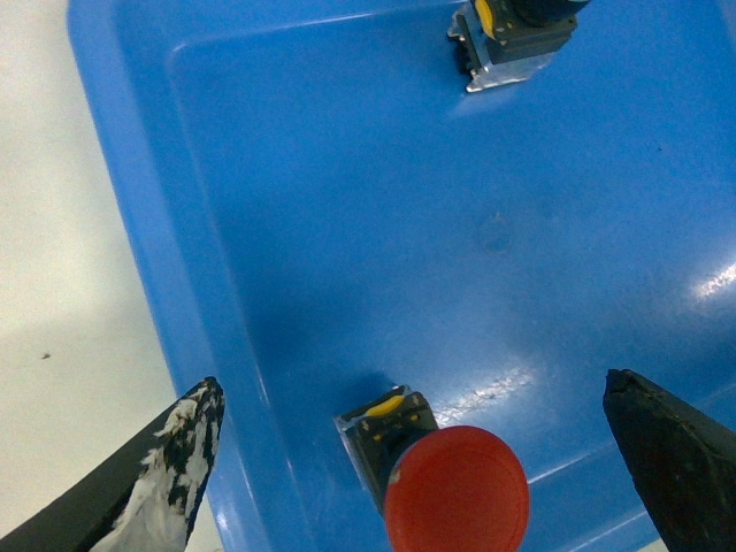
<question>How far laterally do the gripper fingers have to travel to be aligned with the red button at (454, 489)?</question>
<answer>Maybe 9 mm to the right.</answer>
